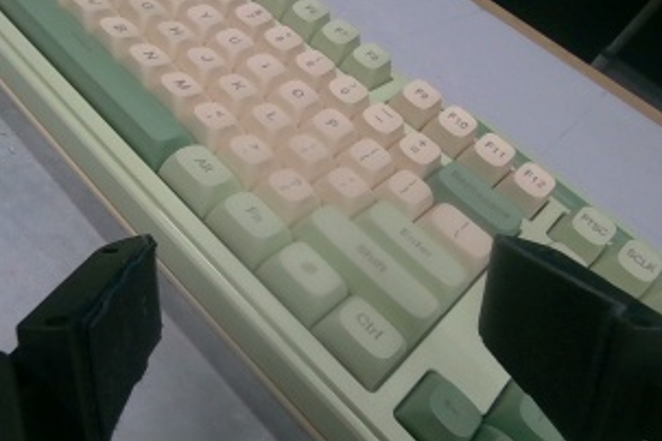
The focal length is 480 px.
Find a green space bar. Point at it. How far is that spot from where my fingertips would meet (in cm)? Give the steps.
Where the fingertips would meet: pixel (320, 278), depth ≈ 11.2 cm
Green space bar: pixel (140, 118), depth ≈ 15.5 cm
Forward = object depth − fingertip depth = 15.5 − 11.2 = 4.3 cm
Right of the fingertips ≈ -5.5 cm
Down from the fingertips ≈ -5.0 cm
Total distance = √(forward² + right² + down²) = √(4.3² + (-5.5)² + (-5.0)²) = 8.6 cm
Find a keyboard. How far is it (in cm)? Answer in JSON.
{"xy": [320, 186], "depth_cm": 16.0}
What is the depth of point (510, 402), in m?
0.130
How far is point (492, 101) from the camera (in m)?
0.299
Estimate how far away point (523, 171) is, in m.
0.183
